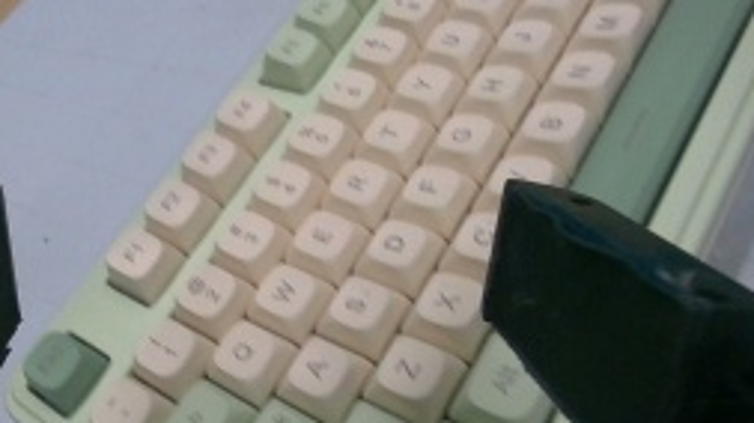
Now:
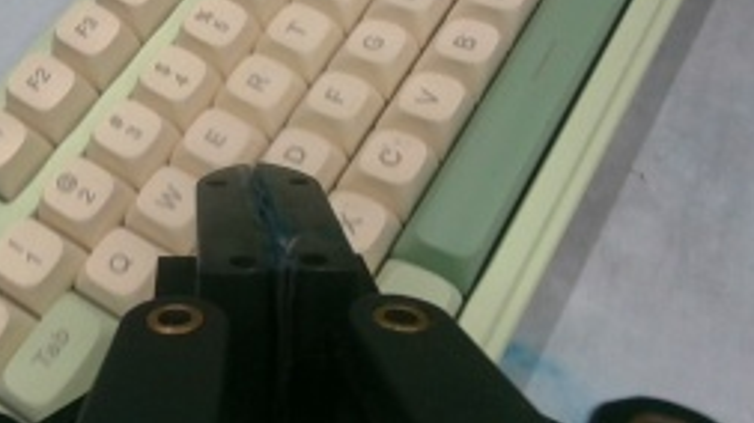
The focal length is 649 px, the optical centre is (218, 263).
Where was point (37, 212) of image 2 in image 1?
[174, 313]
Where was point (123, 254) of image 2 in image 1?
[245, 344]
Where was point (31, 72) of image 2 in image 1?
[164, 197]
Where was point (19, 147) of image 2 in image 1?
[156, 259]
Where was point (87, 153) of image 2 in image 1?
[213, 259]
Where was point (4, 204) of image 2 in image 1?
[147, 307]
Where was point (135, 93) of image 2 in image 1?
[251, 204]
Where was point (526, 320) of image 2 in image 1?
hidden
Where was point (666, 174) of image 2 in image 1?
out of view
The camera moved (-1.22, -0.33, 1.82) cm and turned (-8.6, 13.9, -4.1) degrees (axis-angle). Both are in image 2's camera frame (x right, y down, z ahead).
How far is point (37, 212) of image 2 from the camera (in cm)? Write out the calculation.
Same point in image 1: (174, 313)
Lens distortion: small
Without the rotation = (174, 313) rotated by (8.6, -13.9, 4.1) degrees = (10, 206)
Shift in x = 10 − 37 = -27 px
Pixels from centre = 10 − 218 = -208 px
Depth = (focal length × move right − pixels from centre × move ahead) / shift = (649 × (-1.22) − (-208) × 1.82) / (-27) = (-791.78 − (-378.56)) / (-27) = -413.22 / (-27) = 15.3 cm
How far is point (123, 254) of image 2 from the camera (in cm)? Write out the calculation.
Same point in image 1: (245, 344)
Lens distortion: small
Without the rotation = (245, 344) rotated by (8.6, -13.9, 4.1) degrees = (84, 242)
Shift in x = 84 − 123 = -39 px
Pixels from centre = 84 − 218 = -134 px
Depth = (focal length × move right − pixels from centre × move ahead) / shift = (649 × (-1.22) − (-134) × 1.82) / (-39) = (-791.78 − (-243.88)) / (-39) = -547.9 / (-39) = 14.0 cm
